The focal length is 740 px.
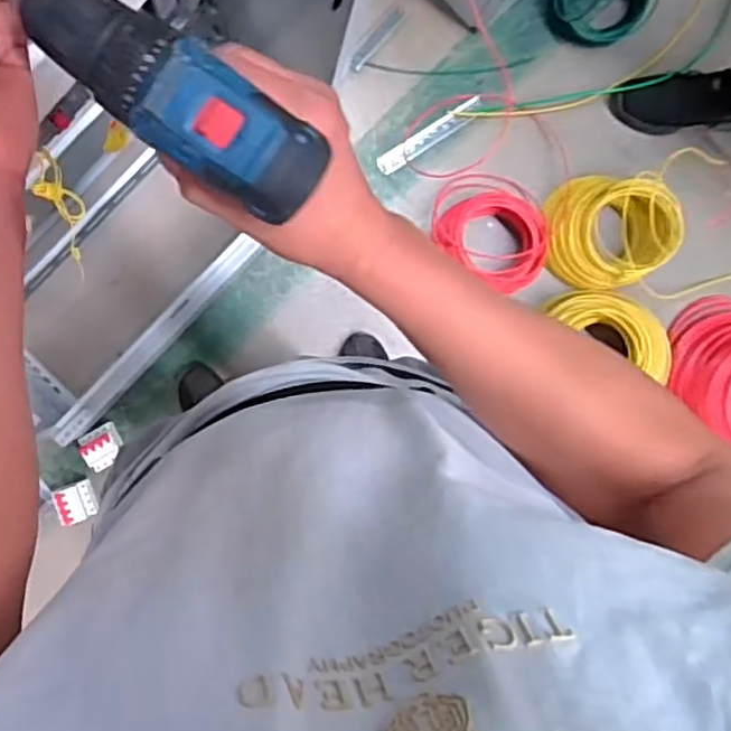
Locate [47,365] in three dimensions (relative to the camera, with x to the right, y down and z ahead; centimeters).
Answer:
(-66.1, -0.2, 143.4)

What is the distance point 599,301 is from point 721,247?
12.47 inches

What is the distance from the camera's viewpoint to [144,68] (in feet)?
0.990

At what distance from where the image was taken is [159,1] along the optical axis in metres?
0.633

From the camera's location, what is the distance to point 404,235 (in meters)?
0.423

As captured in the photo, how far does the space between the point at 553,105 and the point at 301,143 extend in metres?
1.347

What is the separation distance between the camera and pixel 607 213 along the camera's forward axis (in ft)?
4.816

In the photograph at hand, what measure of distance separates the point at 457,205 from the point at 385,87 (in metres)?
0.267

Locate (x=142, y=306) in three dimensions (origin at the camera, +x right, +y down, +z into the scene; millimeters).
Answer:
(-465, -125, 1462)

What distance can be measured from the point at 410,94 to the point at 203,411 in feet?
3.577

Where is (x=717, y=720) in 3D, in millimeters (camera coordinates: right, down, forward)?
(98, 103, 246)

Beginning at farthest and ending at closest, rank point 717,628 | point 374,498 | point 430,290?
point 430,290
point 374,498
point 717,628

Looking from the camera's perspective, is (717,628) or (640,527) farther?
(640,527)

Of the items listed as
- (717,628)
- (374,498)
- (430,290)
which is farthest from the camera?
(430,290)

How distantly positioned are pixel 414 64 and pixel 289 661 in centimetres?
142.1

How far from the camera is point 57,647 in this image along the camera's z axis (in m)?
0.272

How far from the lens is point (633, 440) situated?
443 millimetres

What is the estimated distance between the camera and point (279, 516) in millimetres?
345

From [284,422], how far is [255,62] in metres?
0.206

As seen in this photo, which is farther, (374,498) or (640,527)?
(640,527)

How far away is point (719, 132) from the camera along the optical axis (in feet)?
5.069

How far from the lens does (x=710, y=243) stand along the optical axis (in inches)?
64.49
